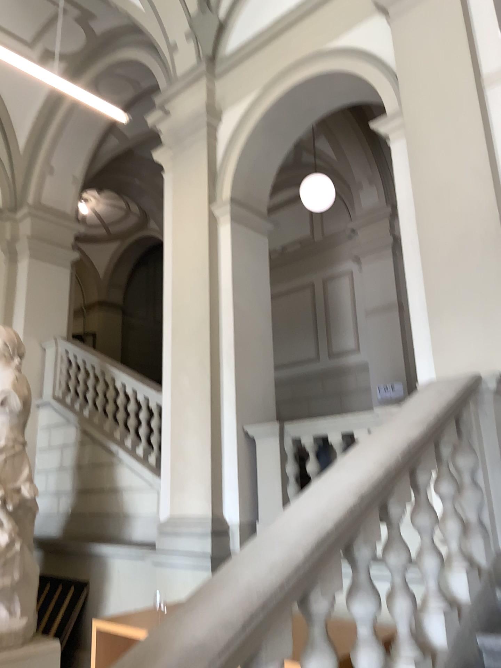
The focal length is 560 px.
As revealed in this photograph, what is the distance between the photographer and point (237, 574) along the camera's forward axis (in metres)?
1.56

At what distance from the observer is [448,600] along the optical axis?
2.35 metres

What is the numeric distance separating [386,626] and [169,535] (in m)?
2.37

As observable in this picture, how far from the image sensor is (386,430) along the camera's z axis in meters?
2.35

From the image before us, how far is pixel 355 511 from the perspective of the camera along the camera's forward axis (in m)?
2.03

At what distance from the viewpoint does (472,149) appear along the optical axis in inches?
146

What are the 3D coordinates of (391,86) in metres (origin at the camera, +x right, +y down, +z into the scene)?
(1.12, -1.90, 4.39)

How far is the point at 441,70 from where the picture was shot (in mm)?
3975

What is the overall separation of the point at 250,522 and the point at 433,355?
2.21m

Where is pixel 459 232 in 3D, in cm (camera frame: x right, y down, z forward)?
(137, -62, 365)

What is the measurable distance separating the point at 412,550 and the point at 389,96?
3.46 metres

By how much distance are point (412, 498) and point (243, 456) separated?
268cm

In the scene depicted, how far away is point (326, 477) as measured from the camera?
202 cm

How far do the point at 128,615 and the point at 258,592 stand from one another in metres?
2.16

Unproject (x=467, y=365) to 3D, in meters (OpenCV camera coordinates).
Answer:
(1.35, 0.24, 3.46)

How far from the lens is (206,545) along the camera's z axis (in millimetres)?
4613

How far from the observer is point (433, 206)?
3836 millimetres
